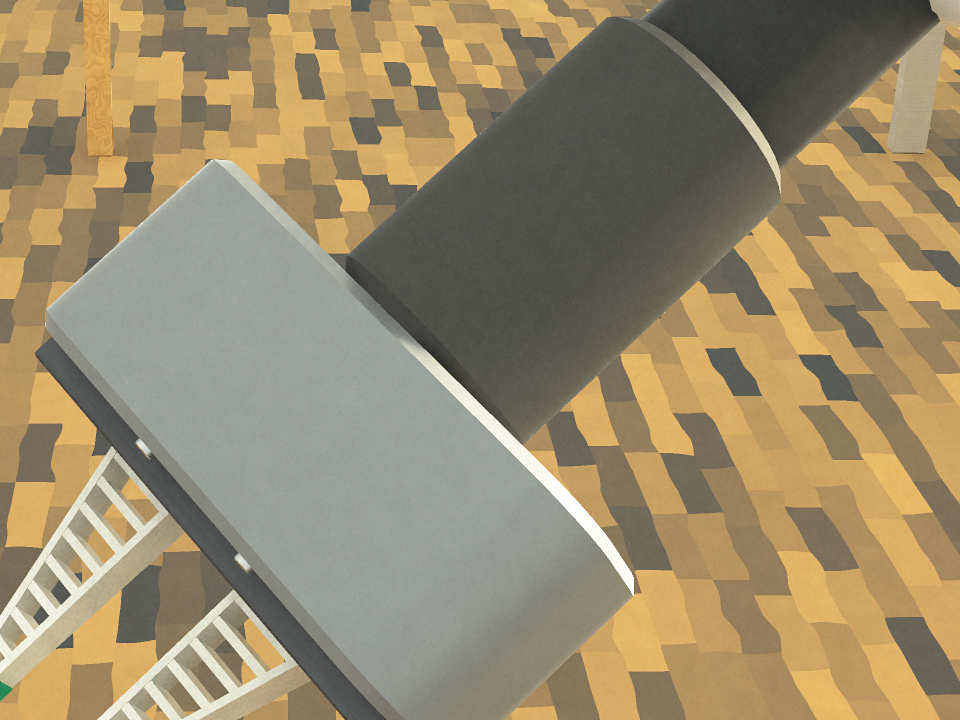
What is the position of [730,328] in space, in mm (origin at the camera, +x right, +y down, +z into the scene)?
(404, -51, 3151)

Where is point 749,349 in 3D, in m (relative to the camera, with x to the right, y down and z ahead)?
(0.426, -0.017, 3.083)

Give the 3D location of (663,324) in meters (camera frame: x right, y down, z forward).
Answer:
(0.296, -0.057, 3.150)

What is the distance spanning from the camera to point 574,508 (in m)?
0.346

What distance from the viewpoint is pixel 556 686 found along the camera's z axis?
7.332 feet

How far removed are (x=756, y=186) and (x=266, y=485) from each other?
0.365 feet

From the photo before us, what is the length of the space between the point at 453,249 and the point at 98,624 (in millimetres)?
2002

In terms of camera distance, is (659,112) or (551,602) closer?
(551,602)

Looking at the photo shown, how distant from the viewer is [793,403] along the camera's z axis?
2921 millimetres

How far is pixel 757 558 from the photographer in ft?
8.247

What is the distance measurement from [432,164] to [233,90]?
1.873 feet

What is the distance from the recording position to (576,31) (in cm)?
462.7

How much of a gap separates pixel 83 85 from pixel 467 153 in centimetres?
380.4

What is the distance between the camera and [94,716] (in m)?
2.134

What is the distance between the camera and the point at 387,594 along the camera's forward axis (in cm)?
34.4

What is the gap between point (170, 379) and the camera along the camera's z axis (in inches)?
14.82

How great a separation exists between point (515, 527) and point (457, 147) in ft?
11.600

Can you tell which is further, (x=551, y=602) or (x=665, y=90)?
(x=665, y=90)

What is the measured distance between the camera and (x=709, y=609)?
2399 mm

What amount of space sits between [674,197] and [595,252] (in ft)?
0.062
